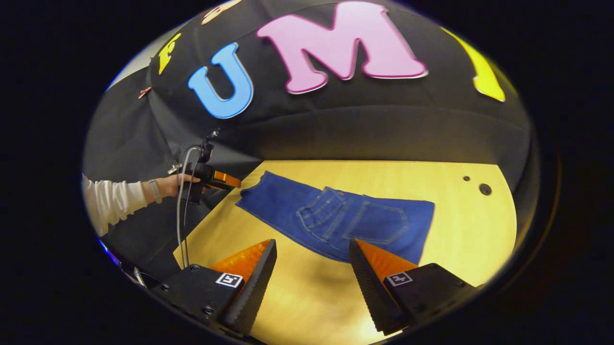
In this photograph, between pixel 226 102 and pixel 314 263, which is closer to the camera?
pixel 314 263

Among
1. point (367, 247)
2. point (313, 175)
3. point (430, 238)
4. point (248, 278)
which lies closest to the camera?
point (248, 278)

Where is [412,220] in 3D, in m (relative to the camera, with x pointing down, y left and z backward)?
(0.105, -0.218, -0.253)

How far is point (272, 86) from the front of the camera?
367mm

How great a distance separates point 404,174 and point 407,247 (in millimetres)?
255

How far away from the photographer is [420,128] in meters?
0.310

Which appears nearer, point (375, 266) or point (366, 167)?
point (375, 266)

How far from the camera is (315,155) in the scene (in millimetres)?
579

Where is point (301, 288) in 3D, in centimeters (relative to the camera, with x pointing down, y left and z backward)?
(26.3, 1.3, -23.7)

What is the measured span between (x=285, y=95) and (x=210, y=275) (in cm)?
46.9

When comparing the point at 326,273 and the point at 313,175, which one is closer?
the point at 326,273

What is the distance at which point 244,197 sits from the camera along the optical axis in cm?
58.5

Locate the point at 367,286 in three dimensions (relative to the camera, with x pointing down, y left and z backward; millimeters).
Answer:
(89, -42, -75)

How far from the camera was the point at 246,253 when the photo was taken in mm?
110

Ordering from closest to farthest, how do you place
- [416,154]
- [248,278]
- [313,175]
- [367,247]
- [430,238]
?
[248,278], [367,247], [430,238], [416,154], [313,175]

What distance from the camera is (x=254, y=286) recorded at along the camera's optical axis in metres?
0.067

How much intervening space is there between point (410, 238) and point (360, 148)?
0.339 metres

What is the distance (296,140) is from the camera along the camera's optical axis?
535 mm

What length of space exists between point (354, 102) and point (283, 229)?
42.5cm

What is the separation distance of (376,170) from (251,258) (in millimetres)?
447

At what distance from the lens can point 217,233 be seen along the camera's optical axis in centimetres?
46.6

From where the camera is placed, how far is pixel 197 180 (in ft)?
1.089

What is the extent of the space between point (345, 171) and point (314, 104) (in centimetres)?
26.2
